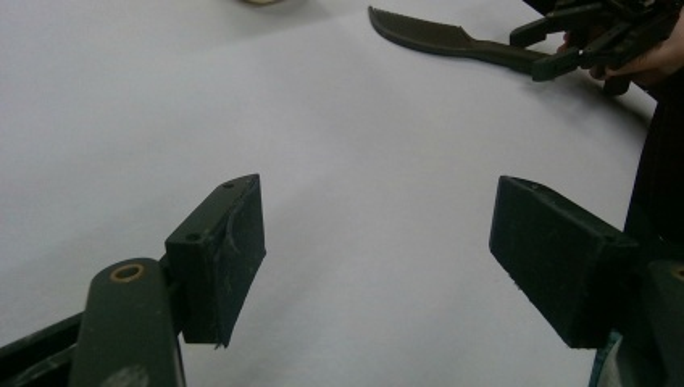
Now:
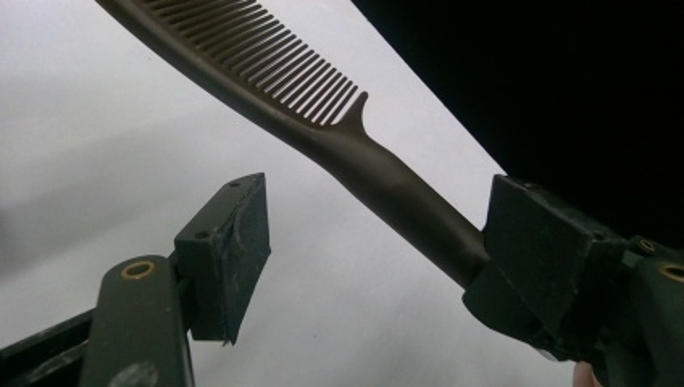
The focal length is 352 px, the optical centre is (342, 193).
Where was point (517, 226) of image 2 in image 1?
on the gripper
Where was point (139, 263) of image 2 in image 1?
on the gripper
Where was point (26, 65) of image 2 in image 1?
out of view
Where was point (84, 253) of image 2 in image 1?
[351, 19]
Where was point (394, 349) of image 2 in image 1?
[506, 88]
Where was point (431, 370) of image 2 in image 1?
[531, 102]
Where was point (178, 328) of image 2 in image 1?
on the gripper
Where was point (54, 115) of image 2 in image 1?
out of view
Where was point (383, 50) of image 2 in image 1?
out of view
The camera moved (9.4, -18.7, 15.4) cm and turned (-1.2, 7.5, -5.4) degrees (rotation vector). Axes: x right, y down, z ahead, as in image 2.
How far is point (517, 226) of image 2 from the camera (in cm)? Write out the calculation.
In image 1: it moves with the camera, so can't triangulate
Estimated depth ≈ 9.1 cm
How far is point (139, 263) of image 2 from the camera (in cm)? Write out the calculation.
In image 1: it moves with the camera, so can't triangulate
Estimated depth ≈ 7.0 cm
